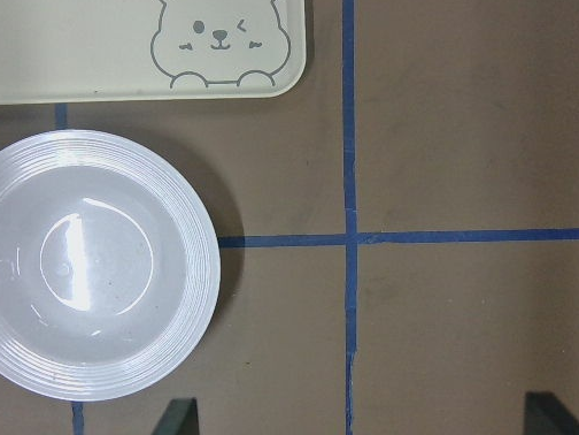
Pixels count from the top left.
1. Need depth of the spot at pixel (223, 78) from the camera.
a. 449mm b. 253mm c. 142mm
a. 449mm
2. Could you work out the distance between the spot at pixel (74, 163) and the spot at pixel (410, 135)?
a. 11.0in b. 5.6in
a. 11.0in
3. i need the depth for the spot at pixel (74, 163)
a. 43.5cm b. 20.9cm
a. 43.5cm
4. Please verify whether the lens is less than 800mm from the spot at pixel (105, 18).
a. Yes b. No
a. Yes
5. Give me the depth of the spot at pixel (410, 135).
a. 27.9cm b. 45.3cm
b. 45.3cm
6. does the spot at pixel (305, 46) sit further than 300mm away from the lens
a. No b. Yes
b. Yes
